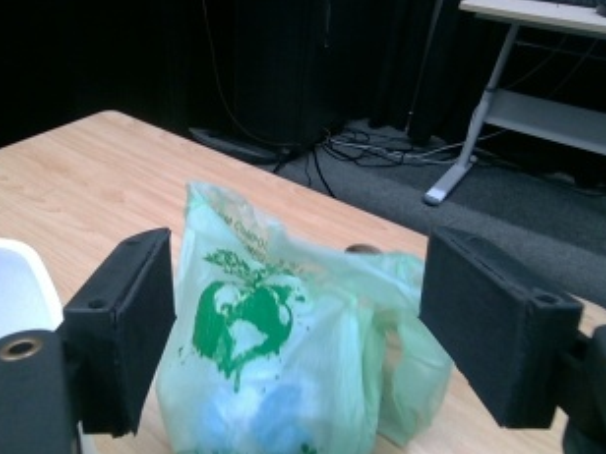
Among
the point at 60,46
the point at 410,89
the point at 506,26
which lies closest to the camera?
the point at 60,46

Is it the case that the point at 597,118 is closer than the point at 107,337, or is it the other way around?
the point at 107,337

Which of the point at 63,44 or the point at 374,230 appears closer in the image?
the point at 374,230

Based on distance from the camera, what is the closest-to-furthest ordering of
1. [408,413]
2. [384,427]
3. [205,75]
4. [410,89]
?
[408,413] → [384,427] → [205,75] → [410,89]

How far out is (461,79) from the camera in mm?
2043

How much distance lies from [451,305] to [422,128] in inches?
87.89

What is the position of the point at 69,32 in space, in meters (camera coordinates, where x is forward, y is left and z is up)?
(1.243, 0.712, 0.597)

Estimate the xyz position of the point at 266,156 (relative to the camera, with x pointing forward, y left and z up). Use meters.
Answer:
(1.913, 0.166, 0.317)

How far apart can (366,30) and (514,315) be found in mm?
2108

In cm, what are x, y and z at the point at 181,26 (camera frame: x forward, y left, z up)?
(150.2, 43.5, 72.2)

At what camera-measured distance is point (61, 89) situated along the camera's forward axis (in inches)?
50.91

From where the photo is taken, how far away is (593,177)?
6.621 ft

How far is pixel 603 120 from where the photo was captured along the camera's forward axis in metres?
1.74

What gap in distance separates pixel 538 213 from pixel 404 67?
2.989ft

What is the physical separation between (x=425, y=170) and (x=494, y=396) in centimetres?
203.5

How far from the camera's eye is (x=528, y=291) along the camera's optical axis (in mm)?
74

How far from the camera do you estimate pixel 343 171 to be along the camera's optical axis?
1.95 meters

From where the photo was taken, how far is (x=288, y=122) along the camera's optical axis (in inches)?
70.31

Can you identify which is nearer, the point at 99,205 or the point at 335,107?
the point at 99,205

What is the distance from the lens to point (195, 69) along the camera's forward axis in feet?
5.34

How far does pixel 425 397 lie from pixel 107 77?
1.50m

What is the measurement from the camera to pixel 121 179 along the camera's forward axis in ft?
1.88

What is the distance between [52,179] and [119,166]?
9.1 centimetres
